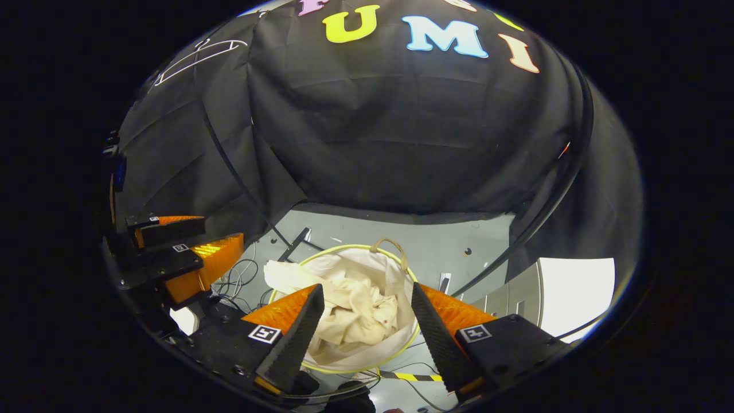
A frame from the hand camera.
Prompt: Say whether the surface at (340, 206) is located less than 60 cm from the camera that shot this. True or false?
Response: False.

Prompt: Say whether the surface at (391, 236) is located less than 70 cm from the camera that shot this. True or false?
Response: False.

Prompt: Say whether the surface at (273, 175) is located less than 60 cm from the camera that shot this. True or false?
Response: False.

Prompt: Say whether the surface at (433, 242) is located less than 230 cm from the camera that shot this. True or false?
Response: True.

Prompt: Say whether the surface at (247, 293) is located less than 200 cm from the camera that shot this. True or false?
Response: True.

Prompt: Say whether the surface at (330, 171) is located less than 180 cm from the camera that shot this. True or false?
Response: True.

